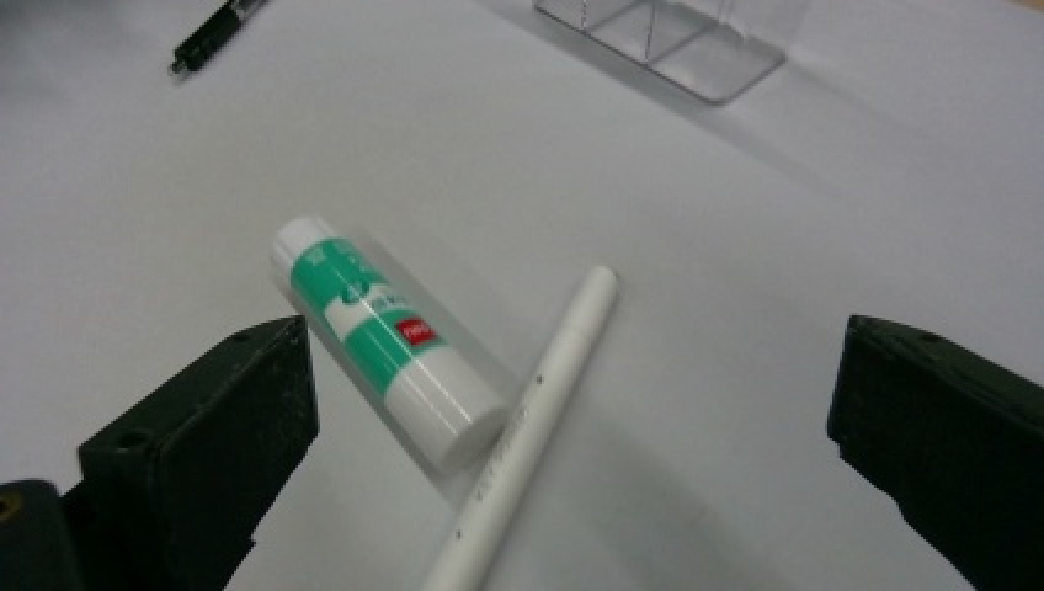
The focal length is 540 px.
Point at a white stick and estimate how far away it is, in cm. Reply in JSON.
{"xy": [567, 353], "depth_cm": 17.2}
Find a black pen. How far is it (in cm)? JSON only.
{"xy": [200, 45], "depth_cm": 27.3}
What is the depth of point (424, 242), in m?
0.203
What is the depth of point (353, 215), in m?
0.213
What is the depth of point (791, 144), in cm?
22.6
